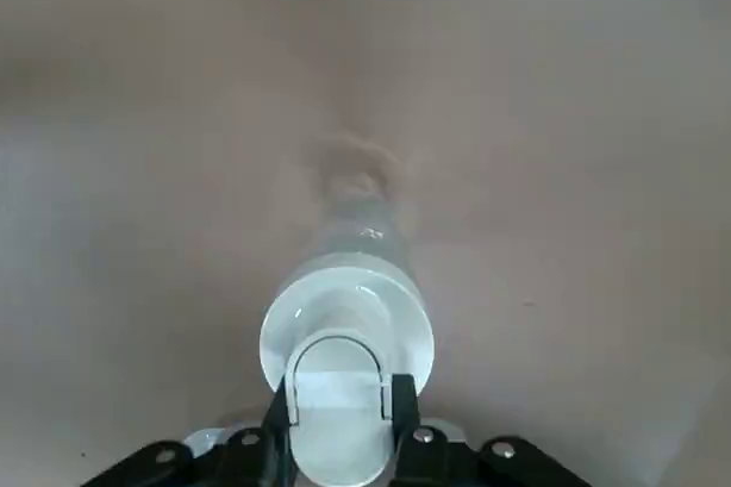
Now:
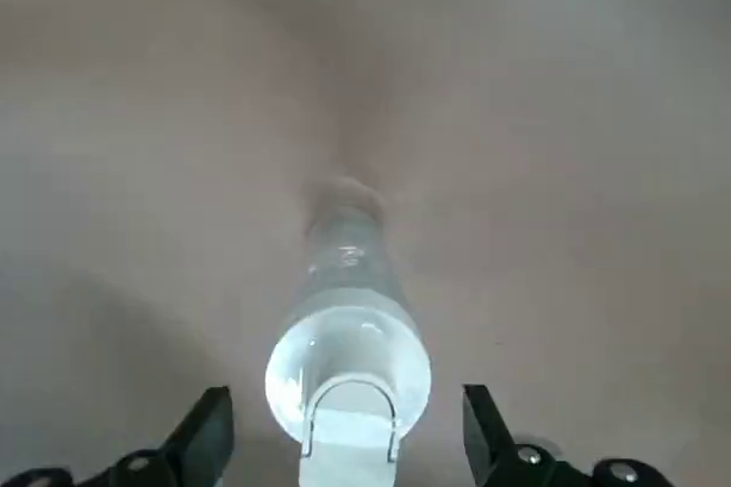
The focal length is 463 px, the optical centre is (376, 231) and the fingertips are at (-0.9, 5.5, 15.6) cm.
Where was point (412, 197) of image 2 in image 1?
[420, 158]
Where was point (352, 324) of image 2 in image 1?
[342, 286]
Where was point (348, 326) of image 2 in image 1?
[336, 289]
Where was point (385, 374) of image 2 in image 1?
[371, 334]
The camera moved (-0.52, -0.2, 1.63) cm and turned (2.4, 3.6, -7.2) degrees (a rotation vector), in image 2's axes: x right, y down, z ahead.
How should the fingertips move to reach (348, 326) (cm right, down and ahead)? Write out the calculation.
Match in image 1: (336, 289)
Lens distortion: too large to triangulate
Depth: about 15.8 cm
Right of the camera = (x - centre x) * depth / focal length = (348 - 376) * 15.8 / 463 = -1.0 cm
Down from the camera = (y - centre y) * depth / focal length = (326 - 231) * 15.8 / 463 = 3.2 cm
From the fingertips = (right, down, depth) - fingertips = (-1.0, 3.2, 15.8) - (-0.9, 5.5, 15.6) = (-0.1, -2.3, 0.2) cm
Would closing now pinch that exact spot? no
